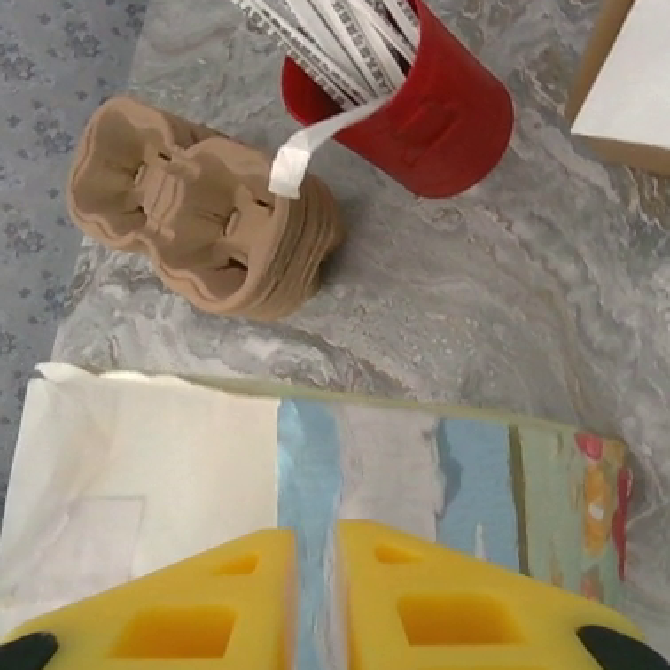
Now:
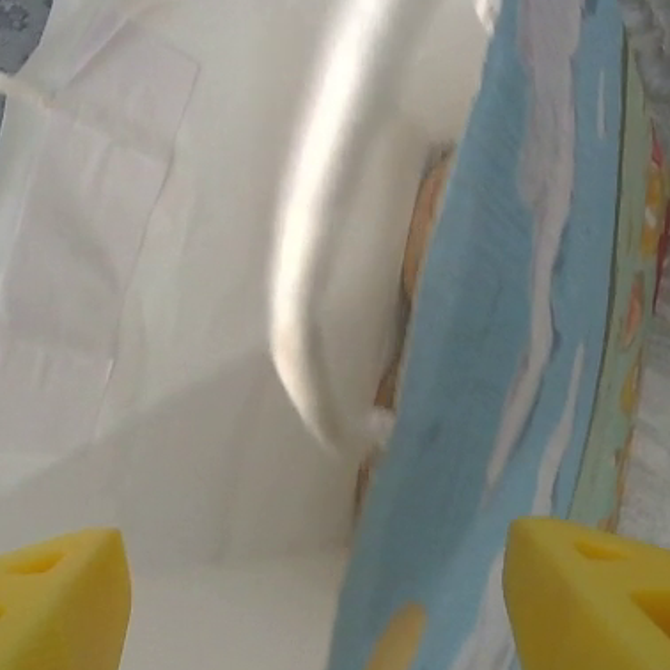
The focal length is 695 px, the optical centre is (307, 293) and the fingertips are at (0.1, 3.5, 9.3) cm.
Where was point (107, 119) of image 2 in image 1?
[64, 585]
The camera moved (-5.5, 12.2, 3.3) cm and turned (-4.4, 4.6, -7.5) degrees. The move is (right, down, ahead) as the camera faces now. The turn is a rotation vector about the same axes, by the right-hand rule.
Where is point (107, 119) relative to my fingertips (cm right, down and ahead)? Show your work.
Same point in image 1: (64, 585)
Lens distortion: small
With the camera's turn undone = (64, 585) rotated by (4.4, -4.6, 7.5) degrees = (-26, 495)
Parallax in y = 495 − 119 = 376 px
Pixels from centre = 495 − 293 = 202 px
Depth = (focal length × move down − pixels from centre × move ahead) ÷ parallax = (695 × 12.2 − 202 × 3.3) ÷ 376 = (8479 − 666.6) ÷ 376 = 7812.4 ÷ 376 = 20.8 cm
Right of the camera = (x − centre x) × depth ÷ focal length = (107 − 307) × 20.8 ÷ 695 = -6.0 cm
Down from the camera = (y − centre y) × depth ÷ focal length = (119 − 293) × 20.8 ÷ 695 = -5.2 cm
From the fingertips = (right, down, depth) − fingertips = (-6.0, -5.2, 20.8) − (0.1, 3.5, 9.3) = (-6.1, -8.7, 11.5) cm
Is that point where the fingertips would close? no
